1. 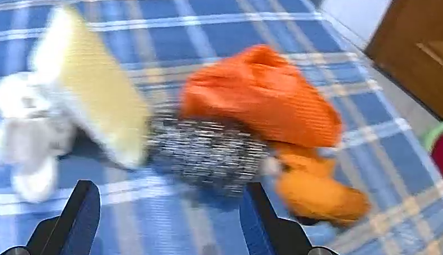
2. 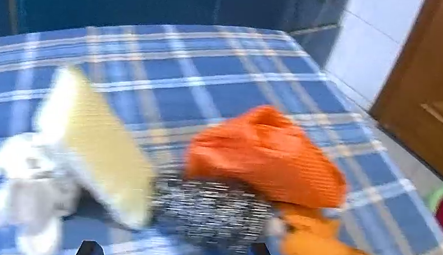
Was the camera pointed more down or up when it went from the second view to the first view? down
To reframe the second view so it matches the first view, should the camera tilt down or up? down
